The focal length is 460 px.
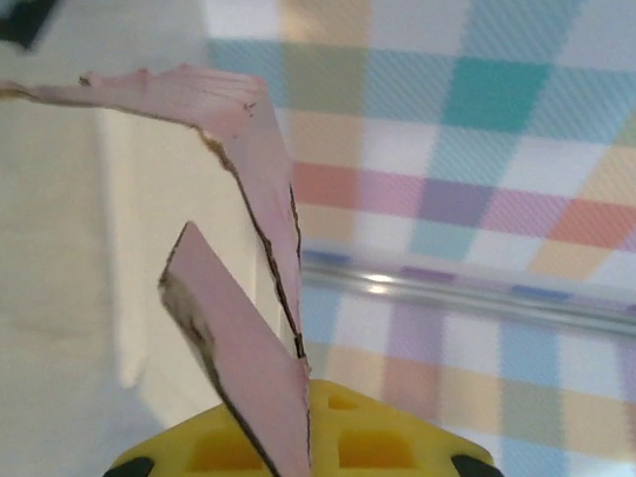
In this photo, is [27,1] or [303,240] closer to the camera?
[27,1]

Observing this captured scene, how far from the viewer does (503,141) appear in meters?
0.52

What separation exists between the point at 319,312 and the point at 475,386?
269mm

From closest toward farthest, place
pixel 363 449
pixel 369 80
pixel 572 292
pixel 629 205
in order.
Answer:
pixel 363 449, pixel 369 80, pixel 629 205, pixel 572 292

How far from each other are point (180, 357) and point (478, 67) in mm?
453

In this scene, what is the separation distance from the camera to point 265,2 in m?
0.43

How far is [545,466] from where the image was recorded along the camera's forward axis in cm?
66.1

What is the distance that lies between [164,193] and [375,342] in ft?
1.51

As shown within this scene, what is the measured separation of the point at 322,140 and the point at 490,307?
422 mm

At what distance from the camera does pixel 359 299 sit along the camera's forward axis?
807 mm

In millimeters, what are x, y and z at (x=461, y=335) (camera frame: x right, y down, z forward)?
(234, 158, 771)

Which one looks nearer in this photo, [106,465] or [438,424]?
[106,465]

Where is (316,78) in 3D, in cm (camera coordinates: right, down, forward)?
(-0.2, -17.3, 49.6)

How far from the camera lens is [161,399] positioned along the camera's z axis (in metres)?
0.51

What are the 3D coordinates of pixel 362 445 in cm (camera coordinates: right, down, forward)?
(0.7, 3.2, 7.2)

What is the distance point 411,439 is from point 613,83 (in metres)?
0.49

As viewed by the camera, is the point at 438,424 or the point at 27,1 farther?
the point at 438,424

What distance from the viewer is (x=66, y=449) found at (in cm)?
34.0

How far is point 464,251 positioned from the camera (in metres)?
0.71

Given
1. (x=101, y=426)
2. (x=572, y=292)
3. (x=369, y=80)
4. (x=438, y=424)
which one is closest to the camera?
(x=101, y=426)

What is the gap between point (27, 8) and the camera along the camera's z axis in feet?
0.63

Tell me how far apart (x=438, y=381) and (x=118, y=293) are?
1.731 ft

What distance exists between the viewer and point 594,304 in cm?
76.1
